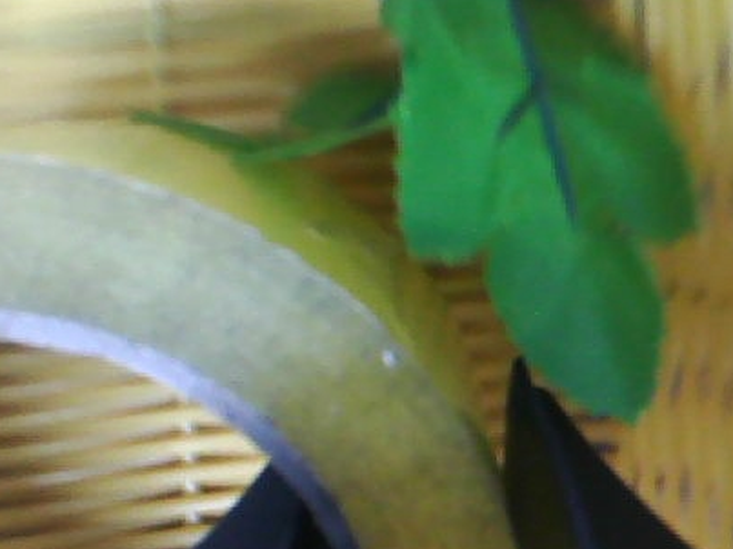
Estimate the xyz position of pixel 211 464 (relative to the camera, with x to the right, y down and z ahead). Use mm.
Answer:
(-28, 34, 166)

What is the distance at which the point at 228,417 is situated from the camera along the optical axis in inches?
3.21

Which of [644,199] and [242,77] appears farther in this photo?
[242,77]

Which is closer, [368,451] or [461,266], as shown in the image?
[368,451]

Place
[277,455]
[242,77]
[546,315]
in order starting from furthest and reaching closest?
[242,77]
[546,315]
[277,455]

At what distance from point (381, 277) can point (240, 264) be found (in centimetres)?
2.3

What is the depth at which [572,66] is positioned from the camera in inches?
4.67

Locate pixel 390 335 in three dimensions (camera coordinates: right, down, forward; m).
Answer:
(0.002, 0.006, 0.084)

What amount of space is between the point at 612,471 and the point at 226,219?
46 mm

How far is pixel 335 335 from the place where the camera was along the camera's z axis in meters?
0.082

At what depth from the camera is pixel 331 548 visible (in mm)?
87

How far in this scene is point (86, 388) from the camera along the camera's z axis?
165 mm

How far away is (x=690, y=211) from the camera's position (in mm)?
124

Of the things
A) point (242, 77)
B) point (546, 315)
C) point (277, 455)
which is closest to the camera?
point (277, 455)

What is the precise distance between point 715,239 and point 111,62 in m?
0.103

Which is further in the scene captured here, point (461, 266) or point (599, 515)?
point (461, 266)

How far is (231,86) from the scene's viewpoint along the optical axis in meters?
0.153

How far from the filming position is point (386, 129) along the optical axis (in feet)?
0.495

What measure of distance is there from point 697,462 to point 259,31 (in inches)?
3.93

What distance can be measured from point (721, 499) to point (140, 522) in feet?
0.331

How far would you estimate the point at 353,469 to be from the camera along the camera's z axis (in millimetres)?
85

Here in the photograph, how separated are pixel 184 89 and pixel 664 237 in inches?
3.29

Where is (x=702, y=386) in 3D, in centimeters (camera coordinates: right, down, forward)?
(5.1, 1.7, 13.6)
